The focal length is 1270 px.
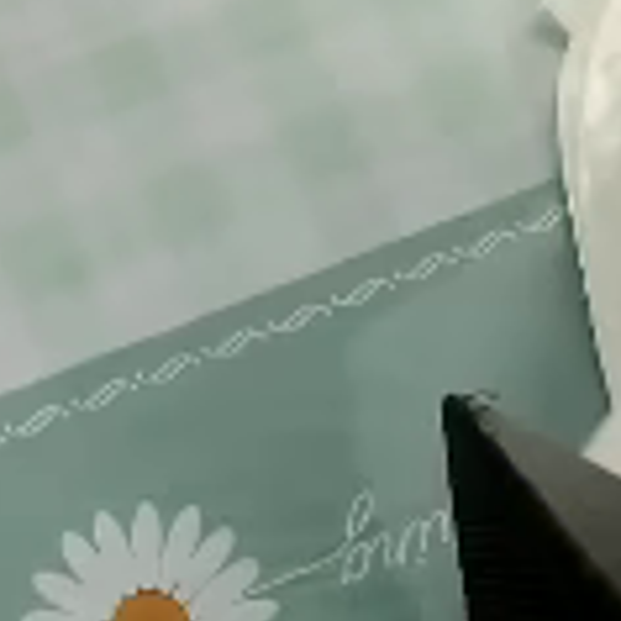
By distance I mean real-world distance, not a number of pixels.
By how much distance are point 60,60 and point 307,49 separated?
129mm

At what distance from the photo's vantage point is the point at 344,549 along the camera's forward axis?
61.0cm

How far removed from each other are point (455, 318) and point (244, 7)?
195 millimetres

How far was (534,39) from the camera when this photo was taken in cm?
67.0

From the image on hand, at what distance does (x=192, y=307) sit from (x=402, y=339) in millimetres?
105

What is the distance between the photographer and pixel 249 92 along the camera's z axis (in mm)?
649

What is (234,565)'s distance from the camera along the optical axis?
60.3cm

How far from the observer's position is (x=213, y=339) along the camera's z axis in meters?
0.623

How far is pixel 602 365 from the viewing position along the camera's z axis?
2.095 ft

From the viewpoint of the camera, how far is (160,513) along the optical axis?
0.604 meters

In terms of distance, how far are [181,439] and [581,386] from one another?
0.649 feet

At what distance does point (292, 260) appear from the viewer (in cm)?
63.5

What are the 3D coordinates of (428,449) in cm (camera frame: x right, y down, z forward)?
(5.7, 6.7, 62.3)

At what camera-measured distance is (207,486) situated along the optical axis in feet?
1.998

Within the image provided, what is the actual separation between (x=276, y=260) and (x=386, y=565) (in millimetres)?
157

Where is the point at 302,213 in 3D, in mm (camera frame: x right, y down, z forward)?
(-4, -49, 640)

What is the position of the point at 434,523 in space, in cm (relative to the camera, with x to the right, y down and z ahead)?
(5.9, 10.2, 61.6)

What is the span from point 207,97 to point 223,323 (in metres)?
0.119
